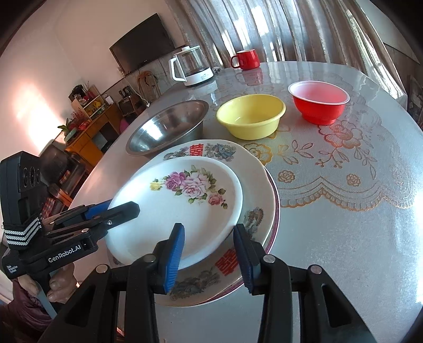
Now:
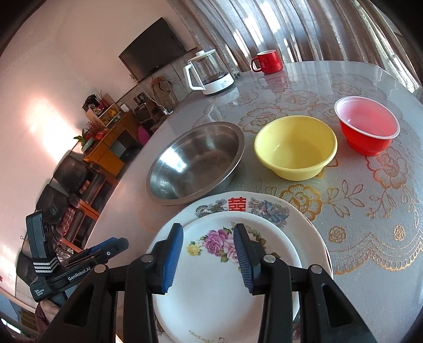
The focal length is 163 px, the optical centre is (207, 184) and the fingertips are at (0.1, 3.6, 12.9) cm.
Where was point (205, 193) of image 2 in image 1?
[172, 143]
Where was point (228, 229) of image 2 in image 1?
[187, 172]
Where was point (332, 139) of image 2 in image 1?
[282, 106]
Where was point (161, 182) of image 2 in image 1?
[140, 144]
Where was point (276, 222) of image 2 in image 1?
[225, 158]
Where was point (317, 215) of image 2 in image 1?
[267, 163]
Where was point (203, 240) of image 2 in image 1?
[165, 180]
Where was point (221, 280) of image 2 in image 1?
[175, 210]
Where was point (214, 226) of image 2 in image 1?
[176, 168]
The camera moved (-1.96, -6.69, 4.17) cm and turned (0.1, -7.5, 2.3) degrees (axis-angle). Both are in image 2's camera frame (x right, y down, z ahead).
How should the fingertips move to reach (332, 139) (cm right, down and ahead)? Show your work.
Match in image 1: (282, 106)
Lens distortion: too large to triangulate
Depth ≈ 15.2 cm
Right of the camera ≈ 15.5 cm
Down from the camera ≈ -5.5 cm
From the fingertips = (right, down, depth) − fingertips = (15.5, -5.5, 15.2) − (0.1, 3.6, 12.9) = (15.4, -9.1, 2.3) cm
Between the fingers? no
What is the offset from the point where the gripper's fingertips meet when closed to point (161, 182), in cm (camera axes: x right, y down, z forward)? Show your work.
Match in image 1: (140, 144)
Lens distortion: too large to triangulate
Depth ≈ 26.8 cm
Right of the camera ≈ -7.7 cm
Down from the camera ≈ -0.2 cm
From the fingertips = (right, down, depth) − fingertips = (-7.7, -0.2, 26.8) − (0.1, 3.6, 12.9) = (-7.8, -3.8, 13.9) cm
Between the fingers? no
